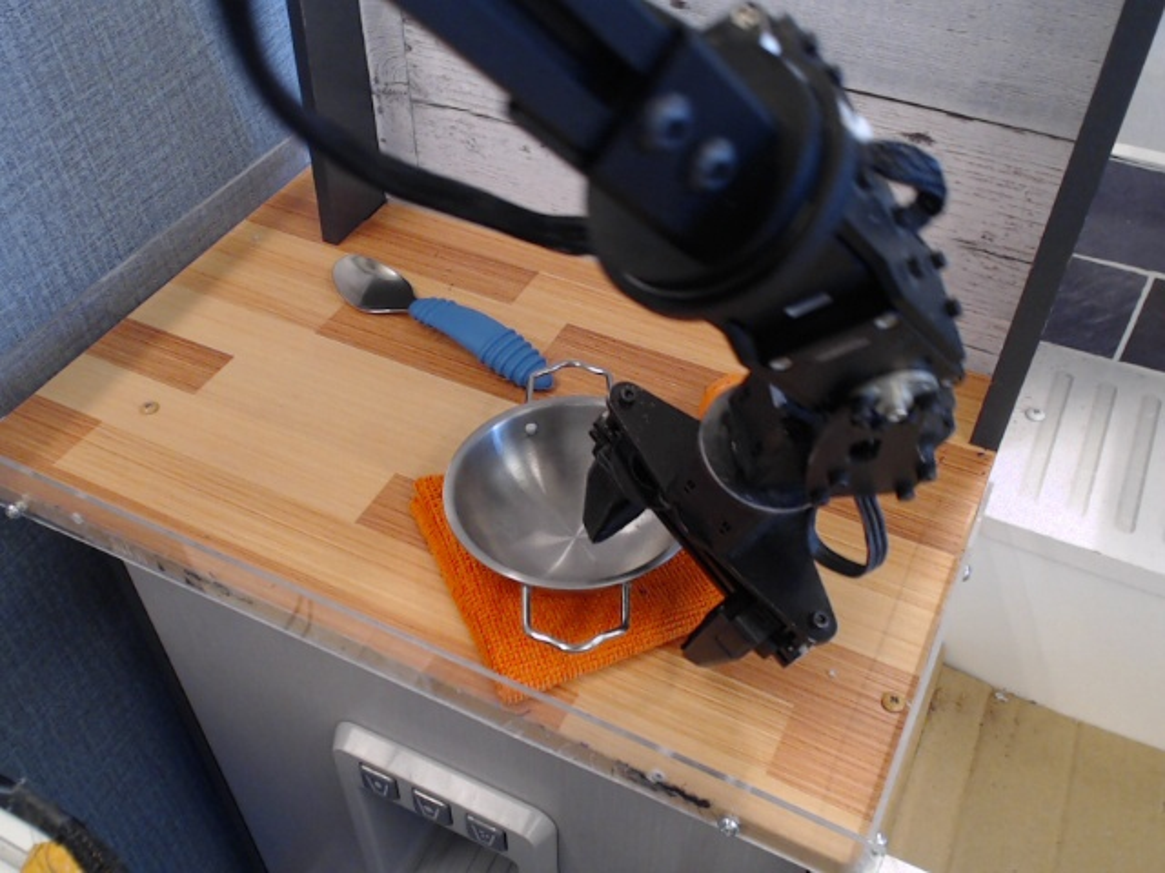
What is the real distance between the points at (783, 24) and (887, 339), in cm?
6.2
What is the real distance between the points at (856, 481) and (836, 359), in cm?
6.3
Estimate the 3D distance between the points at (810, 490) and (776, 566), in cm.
6.6
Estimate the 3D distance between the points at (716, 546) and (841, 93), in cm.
18.1
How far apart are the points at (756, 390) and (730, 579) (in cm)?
8.9
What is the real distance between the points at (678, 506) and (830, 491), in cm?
6.8
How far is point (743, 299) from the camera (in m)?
0.177
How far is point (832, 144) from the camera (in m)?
0.172
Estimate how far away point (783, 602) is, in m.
0.331
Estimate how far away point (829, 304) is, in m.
0.214
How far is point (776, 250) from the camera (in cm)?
17.7
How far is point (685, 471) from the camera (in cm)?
32.4
